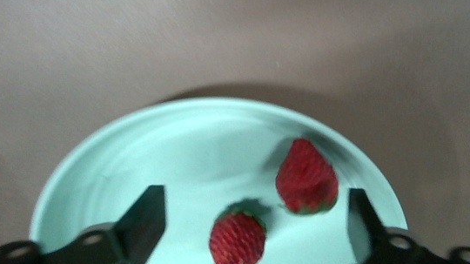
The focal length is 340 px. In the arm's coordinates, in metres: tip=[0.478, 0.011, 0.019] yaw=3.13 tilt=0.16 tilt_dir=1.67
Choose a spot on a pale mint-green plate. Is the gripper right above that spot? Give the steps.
Pale mint-green plate: pixel (217, 150)
Spot straight below the gripper: (259, 184)
Gap right in the image: about -0.022 m
Gap up in the image: about 0.021 m
Image right, in the arm's axes = (cos(yaw), sin(yaw)) = (cos(3.13), sin(3.13)) = (-1.000, 0.012)
Image up, in the arm's axes = (-sin(yaw), cos(yaw)) = (-0.012, -1.000)
Move = gap right * image right + gap up * image up = -0.022 * (-1.000, 0.012) + 0.021 * (-0.012, -1.000) = (0.022, -0.021) m
Target = tip + move = (0.478, 0.011) + (0.022, -0.021) = (0.500, -0.010) m
Length of the move = sqrt(0.022^2 + (-0.021)^2) = 0.030 m
Lined up (within 0.02 m)? 0.030 >= 0.02, so no
